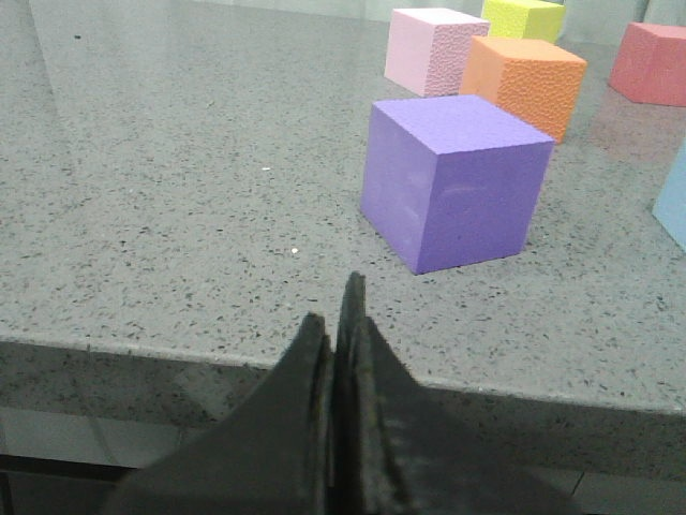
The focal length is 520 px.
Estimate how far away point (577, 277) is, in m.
0.245
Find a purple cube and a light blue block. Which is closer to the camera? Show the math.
Purple cube: at (456, 166), depth ≈ 21.1 cm
Light blue block: at (670, 206), depth ≈ 28.8 cm
Depths: 21.1 < 28.8
Closer: purple cube
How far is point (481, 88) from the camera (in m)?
0.376
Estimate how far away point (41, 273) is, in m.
0.215
